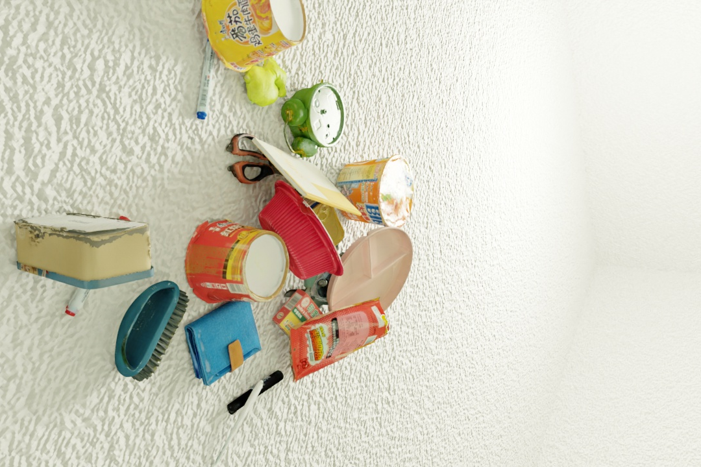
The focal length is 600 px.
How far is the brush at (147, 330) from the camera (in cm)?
81.7
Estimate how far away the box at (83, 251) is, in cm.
66.2
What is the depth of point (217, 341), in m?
0.94
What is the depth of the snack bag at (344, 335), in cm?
111.7
